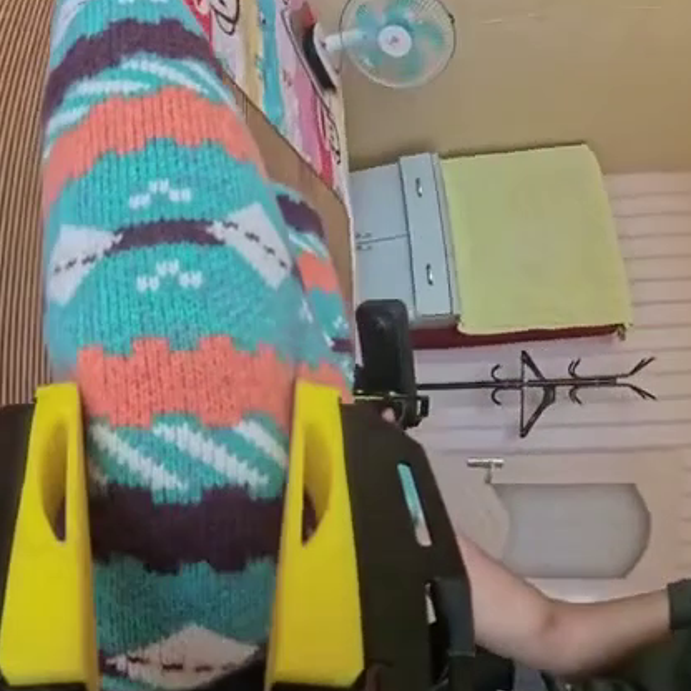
How far away from the viewer does the spot at pixel (490, 504) sit?
Roughly 2.55 metres.
How far off is the spot at pixel (537, 293) from whoever took this picture?
Close to 2.38 metres.
The spot at pixel (480, 319) is how far from the camera?
It's roughly 2.41 metres from the lens.
